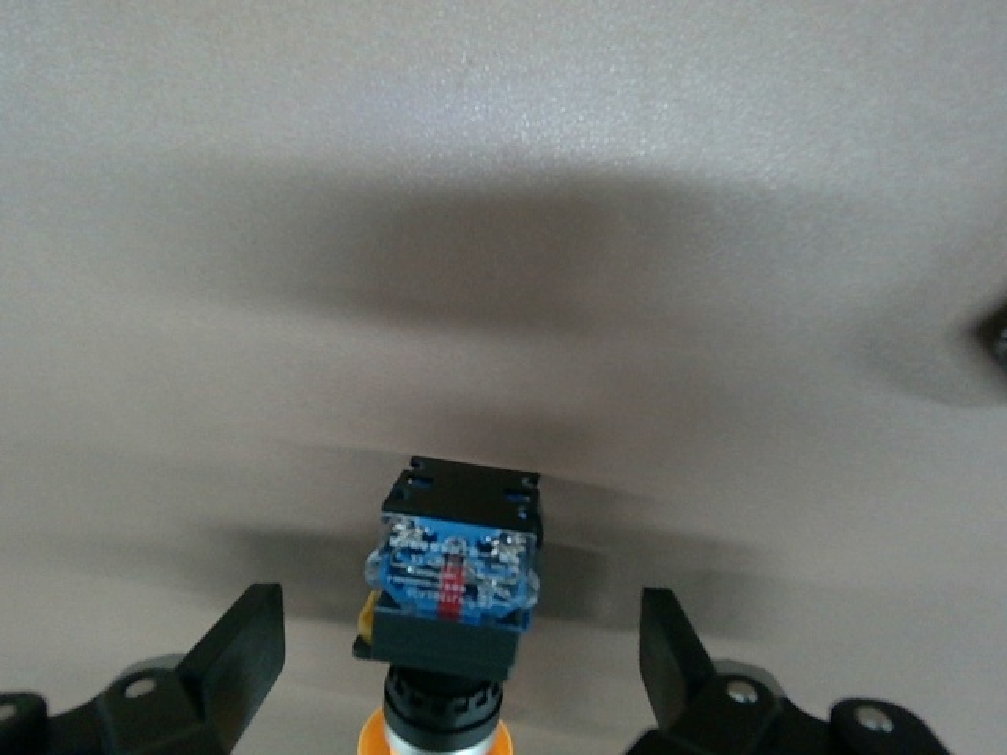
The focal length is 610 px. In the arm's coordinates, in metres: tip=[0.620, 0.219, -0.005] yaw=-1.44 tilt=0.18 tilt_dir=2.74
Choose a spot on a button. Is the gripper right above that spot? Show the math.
Button: pixel (455, 606)
Going straight down, the gripper lands at: (467, 601)
Error right in the image: about 0.002 m
Error up in the image: about 0.021 m
Image right, in the arm's axes = (cos(yaw), sin(yaw)) = (cos(-1.44), sin(-1.44)) = (0.130, -0.991)
Image up, in the arm's axes = (-sin(yaw), cos(yaw)) = (0.991, 0.130)
Move = error right * image right + error up * image up = 0.002 * (0.130, -0.991) + 0.021 * (0.991, 0.130) = (0.021, 0.001) m
Goal = tip + move = (0.620, 0.219) + (0.021, 0.001) = (0.641, 0.220) m
Distance to move = sqrt(0.021^2 + 0.001^2) = 0.021 m
Lined up (within 0.02 m)? 0.021 >= 0.02, so no
